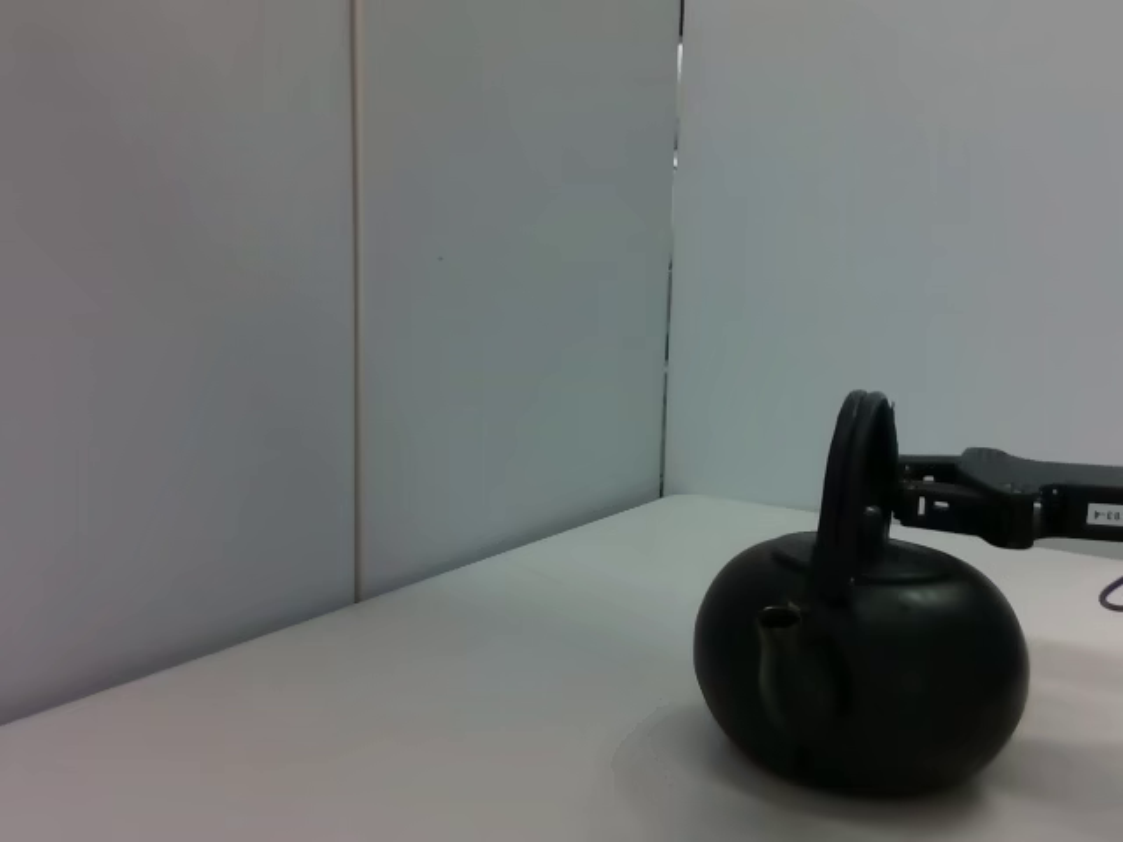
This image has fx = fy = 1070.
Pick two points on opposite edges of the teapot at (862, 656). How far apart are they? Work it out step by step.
True size ≈ 17.0 cm
Edges: (792, 780), (980, 449)
Size in pixels = √((980 - 792)² + (780 - 449)²) = 381 px
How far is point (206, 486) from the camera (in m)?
0.558
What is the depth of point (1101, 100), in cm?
75.9
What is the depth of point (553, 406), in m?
0.820
